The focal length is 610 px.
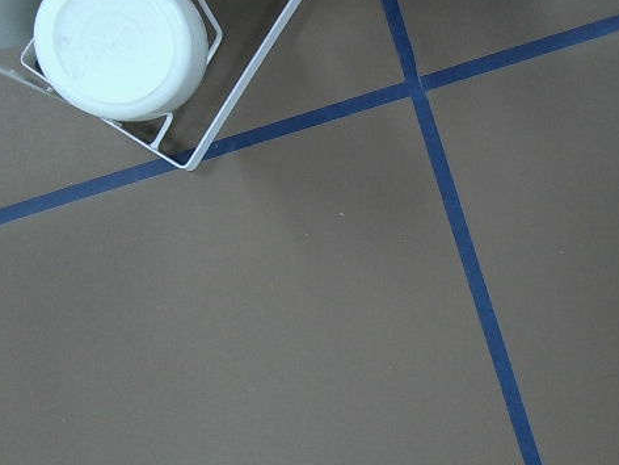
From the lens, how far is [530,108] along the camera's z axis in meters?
0.368

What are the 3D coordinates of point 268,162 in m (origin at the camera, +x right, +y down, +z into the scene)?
(-0.026, -0.045, 0.389)

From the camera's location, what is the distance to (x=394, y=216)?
0.379 metres

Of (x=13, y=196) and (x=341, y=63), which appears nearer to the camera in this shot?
(x=341, y=63)

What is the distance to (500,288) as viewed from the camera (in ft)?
1.214

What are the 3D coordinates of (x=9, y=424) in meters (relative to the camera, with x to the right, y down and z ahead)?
(-0.193, 0.124, 0.408)

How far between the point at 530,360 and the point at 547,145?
13.2 centimetres

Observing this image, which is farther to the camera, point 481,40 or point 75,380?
point 75,380

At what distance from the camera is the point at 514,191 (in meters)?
0.369

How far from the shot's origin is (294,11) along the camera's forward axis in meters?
0.387

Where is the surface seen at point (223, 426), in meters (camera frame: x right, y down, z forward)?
(-0.054, 0.122, 0.391)

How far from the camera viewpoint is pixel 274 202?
0.388m

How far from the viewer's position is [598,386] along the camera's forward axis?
0.362m

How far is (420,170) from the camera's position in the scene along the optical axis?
37.7 centimetres

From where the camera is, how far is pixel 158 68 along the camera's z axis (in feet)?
0.780

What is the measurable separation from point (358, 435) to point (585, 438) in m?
0.137

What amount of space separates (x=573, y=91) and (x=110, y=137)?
294 millimetres

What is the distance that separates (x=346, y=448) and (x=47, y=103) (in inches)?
11.54

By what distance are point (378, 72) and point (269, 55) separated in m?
0.070

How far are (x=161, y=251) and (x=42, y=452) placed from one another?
150mm
